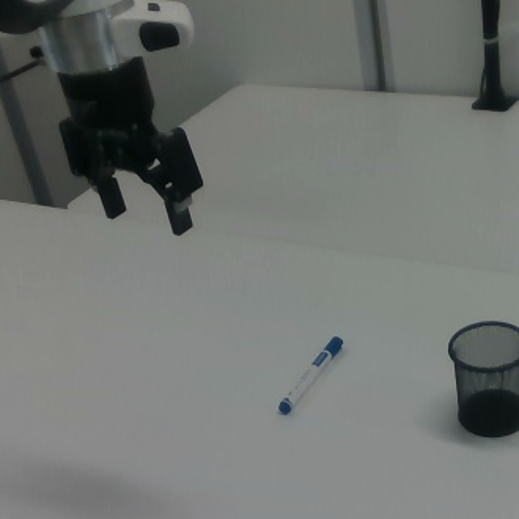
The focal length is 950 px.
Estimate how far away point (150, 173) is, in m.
0.871
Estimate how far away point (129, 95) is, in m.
0.836
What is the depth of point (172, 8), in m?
0.831
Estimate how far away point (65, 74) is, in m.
0.849
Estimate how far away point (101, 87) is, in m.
0.821
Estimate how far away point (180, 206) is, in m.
0.888
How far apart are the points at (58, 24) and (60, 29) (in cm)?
0.4
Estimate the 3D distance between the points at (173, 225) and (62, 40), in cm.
19.4
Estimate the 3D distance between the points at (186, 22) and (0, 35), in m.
0.160
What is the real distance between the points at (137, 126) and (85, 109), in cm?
4.6
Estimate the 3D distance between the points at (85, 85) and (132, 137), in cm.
6.3
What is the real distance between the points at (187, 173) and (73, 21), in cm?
16.5
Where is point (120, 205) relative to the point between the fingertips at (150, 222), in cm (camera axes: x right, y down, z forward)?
-3.5, -1.9, 2.2
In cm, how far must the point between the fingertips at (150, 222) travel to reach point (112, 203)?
4.7
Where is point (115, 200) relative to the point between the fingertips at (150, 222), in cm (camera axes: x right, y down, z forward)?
-3.8, -2.3, 1.6
